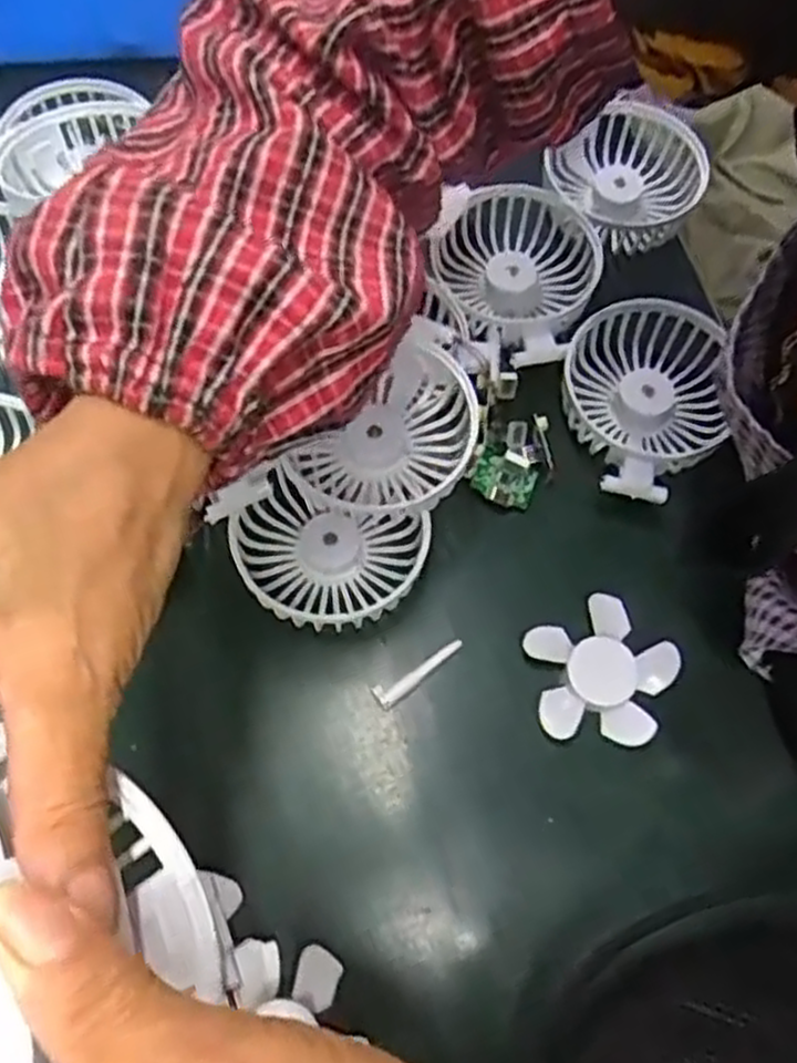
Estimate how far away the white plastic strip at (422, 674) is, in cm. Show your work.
Endpoints: (373, 697), (462, 645)
Physical span ~ 4.8 cm
Span in the image = sqrt((462 - 373)**2 + (697 - 645)**2) = 103 px
Focal length ~ 840 px
Depth = focal length * physical span / span in the image = 840 * 4.8 / 103 = 39.1 cm
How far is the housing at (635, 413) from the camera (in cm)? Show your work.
Endpoints: (650, 297), (650, 503)
Physical span ~ 10.6 cm
Span in the image = 503 - 297 = 206 px
Depth = focal length * physical span / span in the image = 840 * 10.6 / 206 = 43.2 cm
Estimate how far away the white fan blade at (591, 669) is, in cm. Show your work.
Endpoints: (523, 652), (679, 652)
Physical span ~ 7.3 cm
Span in the image = 679 - 523 = 156 px
Depth = focal length * physical span / span in the image = 840 * 7.3 / 156 = 39.3 cm
